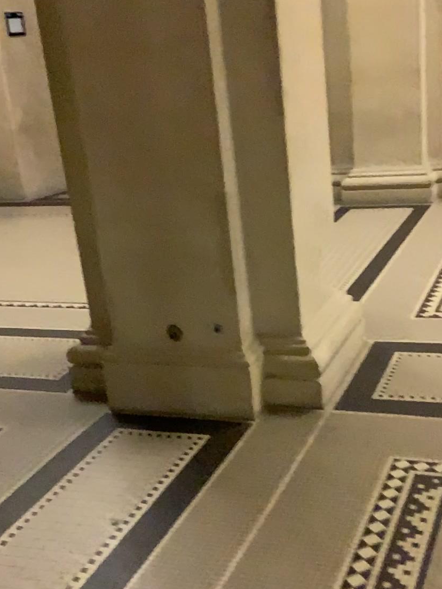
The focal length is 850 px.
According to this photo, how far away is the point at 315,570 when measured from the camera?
7.22ft

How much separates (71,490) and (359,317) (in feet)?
4.99

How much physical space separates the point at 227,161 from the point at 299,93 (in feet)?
1.22

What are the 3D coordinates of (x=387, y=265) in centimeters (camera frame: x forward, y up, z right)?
(476, 16, 94)

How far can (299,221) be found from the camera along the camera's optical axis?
3142 mm

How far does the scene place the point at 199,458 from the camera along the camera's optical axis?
113 inches

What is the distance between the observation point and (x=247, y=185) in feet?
10.1

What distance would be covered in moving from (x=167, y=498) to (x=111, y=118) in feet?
4.34

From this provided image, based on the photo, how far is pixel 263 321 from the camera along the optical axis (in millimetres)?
3164

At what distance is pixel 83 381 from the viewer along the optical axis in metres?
3.51

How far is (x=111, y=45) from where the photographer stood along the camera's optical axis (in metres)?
2.92

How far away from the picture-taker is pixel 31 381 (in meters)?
3.75

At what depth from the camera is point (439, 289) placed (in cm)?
426

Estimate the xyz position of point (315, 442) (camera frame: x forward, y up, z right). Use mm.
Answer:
(2879, -506, 324)

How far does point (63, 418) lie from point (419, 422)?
1.38 metres

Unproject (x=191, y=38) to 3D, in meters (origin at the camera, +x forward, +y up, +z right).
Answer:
(2.82, 0.84, -0.10)
